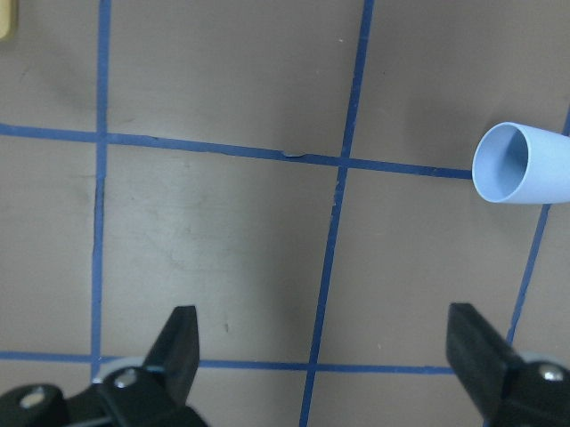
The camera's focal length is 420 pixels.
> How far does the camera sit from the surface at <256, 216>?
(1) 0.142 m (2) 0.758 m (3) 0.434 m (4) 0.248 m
3
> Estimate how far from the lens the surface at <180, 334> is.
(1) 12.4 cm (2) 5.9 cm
1
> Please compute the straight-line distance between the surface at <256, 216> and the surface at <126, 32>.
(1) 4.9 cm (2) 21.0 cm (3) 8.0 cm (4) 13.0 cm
2
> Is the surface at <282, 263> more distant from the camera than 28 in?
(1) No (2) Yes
1
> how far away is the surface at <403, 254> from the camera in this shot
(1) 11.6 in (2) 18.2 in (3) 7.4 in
2
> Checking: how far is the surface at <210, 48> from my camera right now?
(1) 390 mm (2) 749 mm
1
